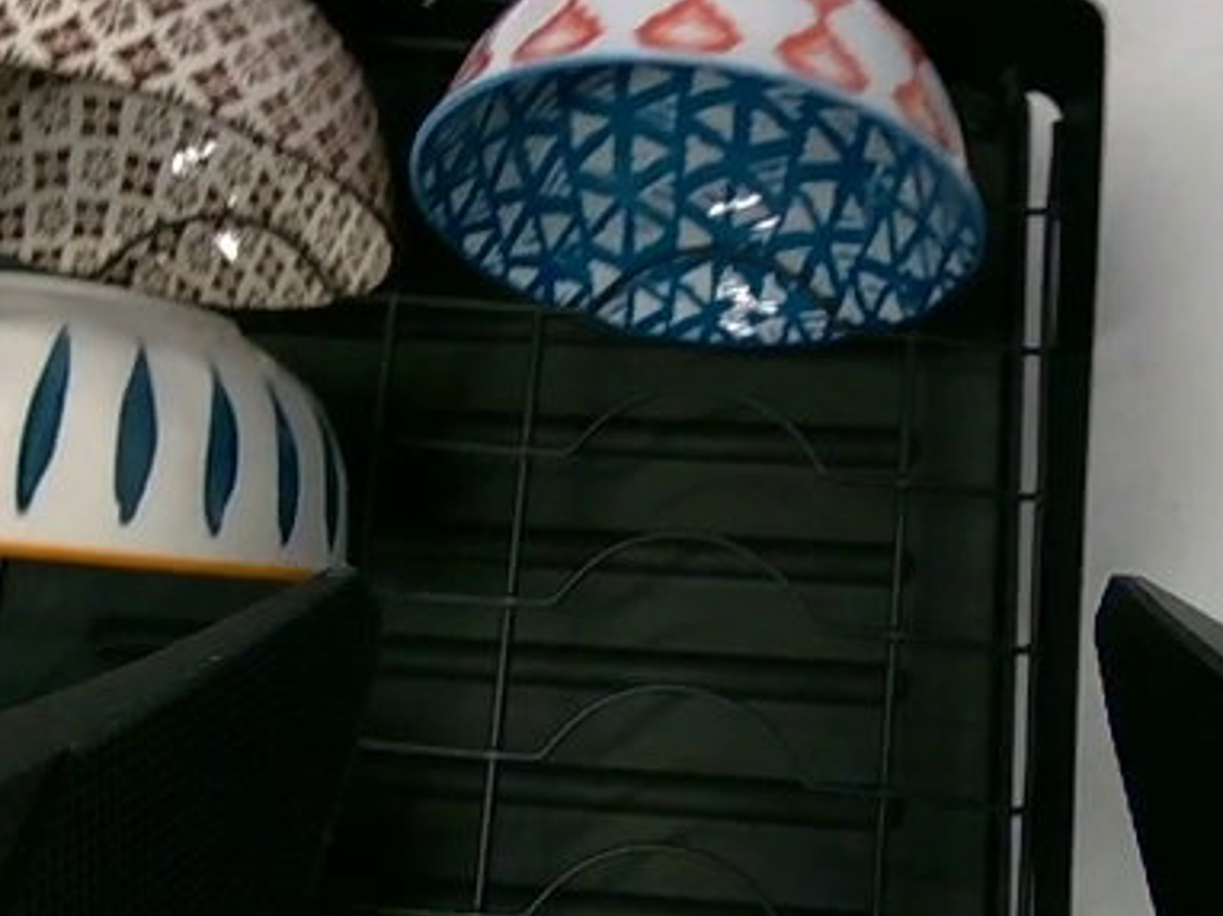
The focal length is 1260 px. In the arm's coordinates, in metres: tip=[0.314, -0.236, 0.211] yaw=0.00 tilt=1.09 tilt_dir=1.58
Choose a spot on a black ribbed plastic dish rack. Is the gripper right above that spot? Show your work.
Black ribbed plastic dish rack: pixel (699, 895)
Where the gripper would land: (774, 660)
Error right in the picture ~ -0.018 m
Error up in the picture ~ -0.057 m
Picture right, in the arm's axes = (cos(yaw), sin(yaw)) = (cos(0.00), sin(0.00)) = (1.000, 0.000)
Picture up, in the arm's axes = (-sin(yaw), cos(yaw)) = (0.000, 1.000)
Move = error right * picture right + error up * picture up = -0.018 * (1.000, 0.000) + (-0.057) * (0.000, 1.000) = (-0.018, -0.057) m
Goal = tip + move = (0.314, -0.236) + (-0.018, -0.057) = (0.296, -0.293) m
Distance to move = sqrt((-0.018)**2 + (-0.057)**2) = 0.060 m
Lined up (within 0.02 m)? 0.060 >= 0.02, so no
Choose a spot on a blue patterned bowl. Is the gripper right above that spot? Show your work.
Blue patterned bowl: pixel (1, 414)
Where the gripper would land: (774, 660)
Error right in the picture ~ -0.129 m
Error up in the picture ~ 0.034 m
Picture right, in the arm's axes = (cos(yaw), sin(yaw)) = (cos(0.00), sin(0.00)) = (1.000, 0.000)
Picture up, in the arm's axes = (-sin(yaw), cos(yaw)) = (0.000, 1.000)
Move = error right * picture right + error up * picture up = -0.129 * (1.000, 0.000) + 0.034 * (0.000, 1.000) = (-0.129, 0.034) m
Goal = tip + move = (0.314, -0.236) + (-0.129, 0.034) = (0.185, -0.202) m
Distance to move = sqrt((-0.129)**2 + 0.034**2) = 0.133 m
Lined up (within 0.02 m)? 0.133 >= 0.02, so no
